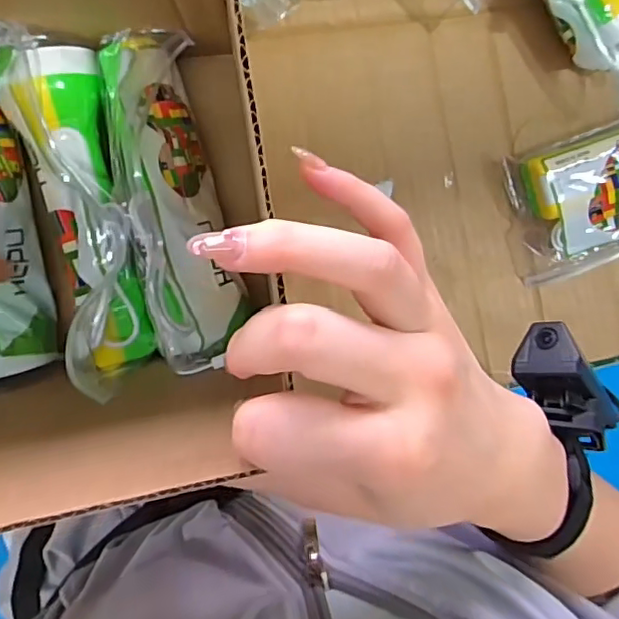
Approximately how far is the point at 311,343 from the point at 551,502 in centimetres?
16.2

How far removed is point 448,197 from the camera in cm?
37.1

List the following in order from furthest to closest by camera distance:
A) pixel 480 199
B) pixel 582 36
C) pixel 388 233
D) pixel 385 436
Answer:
pixel 480 199, pixel 582 36, pixel 388 233, pixel 385 436

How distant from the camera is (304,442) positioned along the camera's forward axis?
16.1 centimetres

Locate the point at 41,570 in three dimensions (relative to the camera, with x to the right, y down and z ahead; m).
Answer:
(-0.180, 0.172, 0.447)

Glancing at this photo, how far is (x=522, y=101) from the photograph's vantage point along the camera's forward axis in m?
0.363

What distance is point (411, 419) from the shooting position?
0.164 metres

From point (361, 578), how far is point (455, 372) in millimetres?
141

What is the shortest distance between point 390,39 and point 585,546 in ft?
1.078

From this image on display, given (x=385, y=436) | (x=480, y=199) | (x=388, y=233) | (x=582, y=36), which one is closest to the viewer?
(x=385, y=436)

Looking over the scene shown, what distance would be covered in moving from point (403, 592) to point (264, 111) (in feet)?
0.875

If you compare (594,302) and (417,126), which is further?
(594,302)

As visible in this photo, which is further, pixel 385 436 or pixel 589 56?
pixel 589 56

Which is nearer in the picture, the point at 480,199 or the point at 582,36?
the point at 582,36

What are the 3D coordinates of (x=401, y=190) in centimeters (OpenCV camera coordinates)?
(6.2, -8.0, 36.2)

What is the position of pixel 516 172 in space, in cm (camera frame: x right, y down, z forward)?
(13.8, -9.1, 35.5)

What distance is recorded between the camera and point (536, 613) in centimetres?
24.5

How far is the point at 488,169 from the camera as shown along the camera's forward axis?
370 mm

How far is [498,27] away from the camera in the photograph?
13.91 inches

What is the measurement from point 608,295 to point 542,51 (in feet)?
0.600

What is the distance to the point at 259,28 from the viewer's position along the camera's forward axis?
33.0 centimetres

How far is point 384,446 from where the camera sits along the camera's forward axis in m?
0.161

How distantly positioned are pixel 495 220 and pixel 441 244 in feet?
0.141
